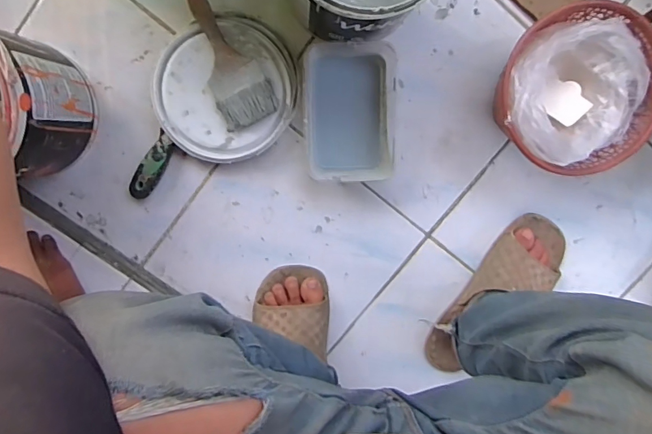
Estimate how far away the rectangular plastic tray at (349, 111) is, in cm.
57.6
